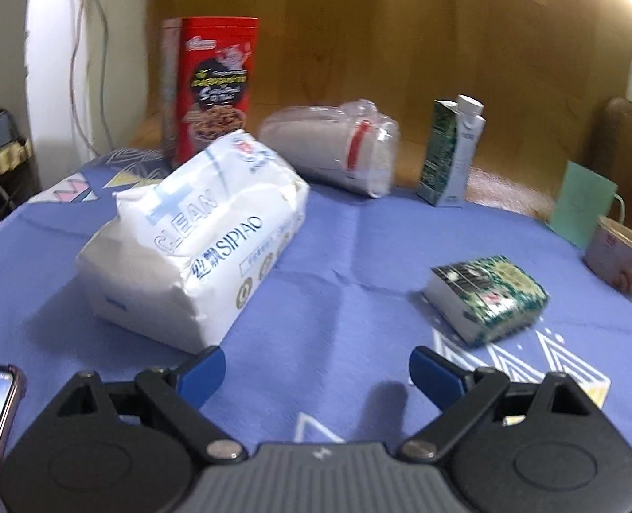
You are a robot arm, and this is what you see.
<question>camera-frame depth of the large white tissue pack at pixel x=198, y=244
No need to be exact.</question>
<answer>Depth: 139 millimeters.</answer>
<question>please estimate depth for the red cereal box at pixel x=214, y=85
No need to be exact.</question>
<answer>About 299 millimeters.</answer>
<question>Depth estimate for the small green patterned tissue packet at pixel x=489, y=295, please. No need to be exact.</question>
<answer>Close to 175 millimeters.</answer>
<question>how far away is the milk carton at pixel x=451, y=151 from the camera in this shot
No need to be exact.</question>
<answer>The depth is 326 millimeters.</answer>
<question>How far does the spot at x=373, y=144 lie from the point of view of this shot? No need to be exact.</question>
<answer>It's 305 millimeters away.</answer>
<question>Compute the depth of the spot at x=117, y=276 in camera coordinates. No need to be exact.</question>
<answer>That's 129 millimeters.</answer>
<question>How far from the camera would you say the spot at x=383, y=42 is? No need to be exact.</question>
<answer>Roughly 362 millimeters.</answer>
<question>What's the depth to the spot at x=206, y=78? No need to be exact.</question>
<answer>I'd say 289 millimeters.</answer>
